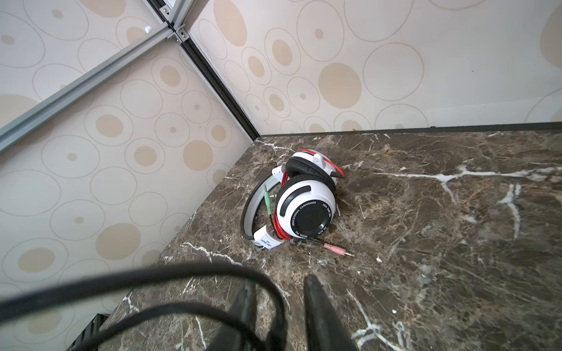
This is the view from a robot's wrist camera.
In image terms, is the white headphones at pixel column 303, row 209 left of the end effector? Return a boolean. False
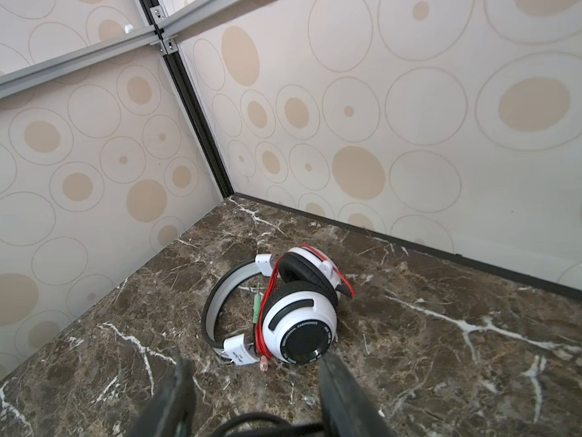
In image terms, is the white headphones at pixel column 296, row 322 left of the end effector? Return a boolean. False
